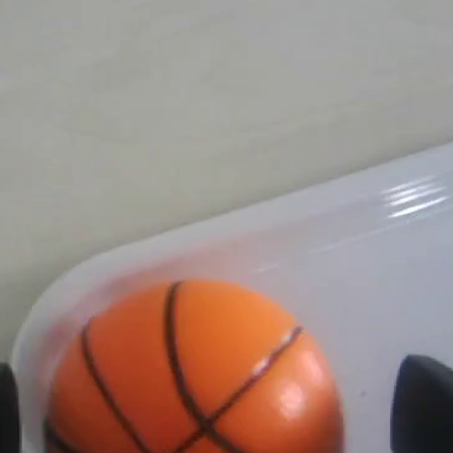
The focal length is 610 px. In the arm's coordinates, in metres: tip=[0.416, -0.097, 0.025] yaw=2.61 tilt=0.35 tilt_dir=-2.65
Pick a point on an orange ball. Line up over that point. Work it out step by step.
Orange ball: pixel (194, 431)
Going straight down, the gripper lands at: (215, 430)
Gap right in the image ≈ -0.008 m
Gap up in the image ≈ 0.007 m
Image right, in the arm's axes = (cos(yaw), sin(yaw)) = (cos(2.61), sin(2.61)) = (-0.862, 0.507)
Image up, in the arm's axes = (-sin(yaw), cos(yaw)) = (-0.507, -0.862)
Move = gap right × image right + gap up × image up = -0.008 × (-0.862, 0.507) + 0.007 × (-0.507, -0.862) = (0.003, -0.010) m
New position = tip + move = (0.416, -0.097) + (0.003, -0.010) = (0.419, -0.107) m
Distance to move = √(0.003² + (-0.010)²) = 0.010 m
Lined up before moving (within 0.02 m)? 0.010 < 0.02, so yes
